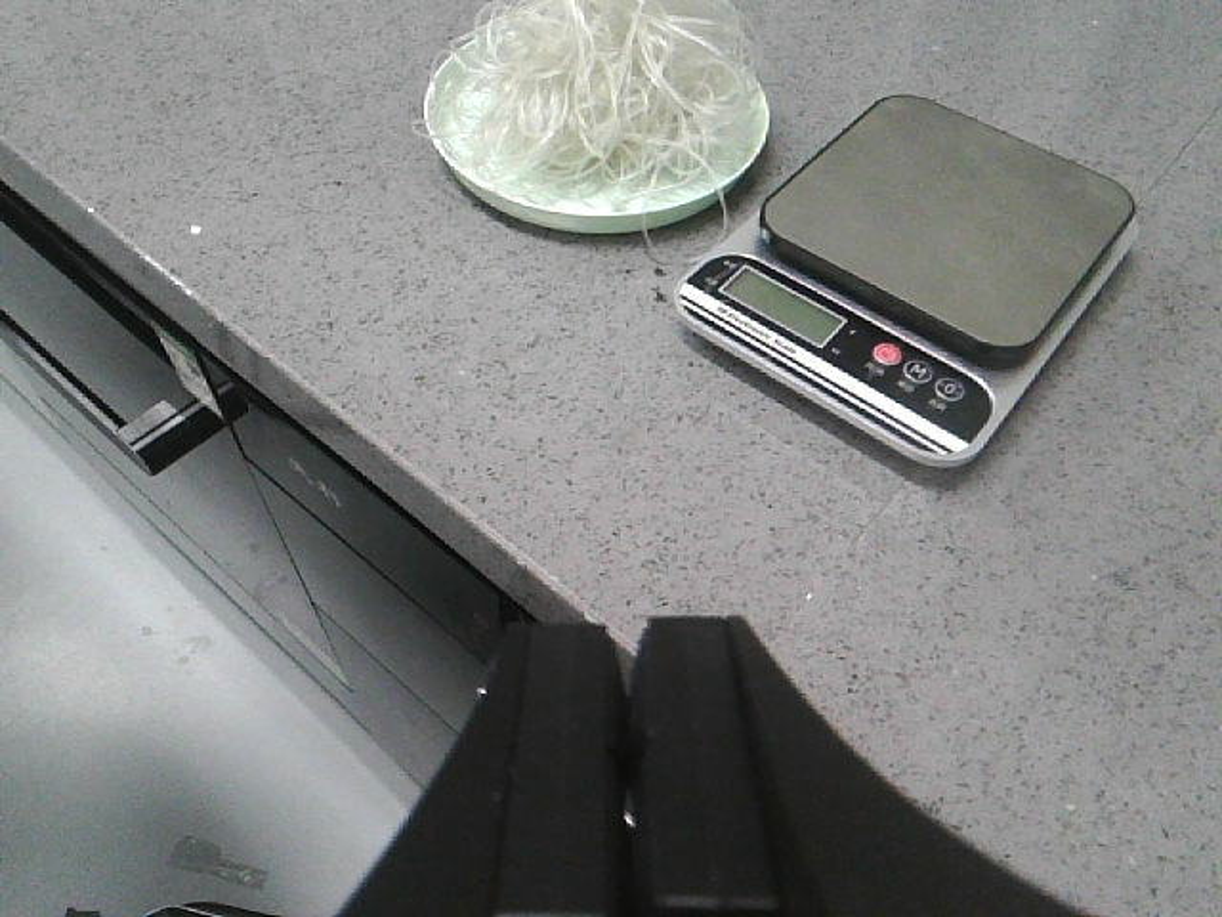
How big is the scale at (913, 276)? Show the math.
Real size: about 14.3 cm
Edge pixels: (794, 175), (1047, 360)
Size in the image = sqrt((1047 - 794)^2 + (360 - 175)^2) = 313 px
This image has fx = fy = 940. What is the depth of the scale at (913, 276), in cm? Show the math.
Depth = focal length * real size / size in the image = 940 * 14.3 / 313 = 42.9 cm
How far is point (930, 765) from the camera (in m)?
0.321
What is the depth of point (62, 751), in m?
1.202
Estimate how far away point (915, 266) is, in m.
0.419
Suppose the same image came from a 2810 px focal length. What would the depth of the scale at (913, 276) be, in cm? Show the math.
Depth = focal length * real size / size in the image = 2810 * 14.3 / 313 = 128.4 cm
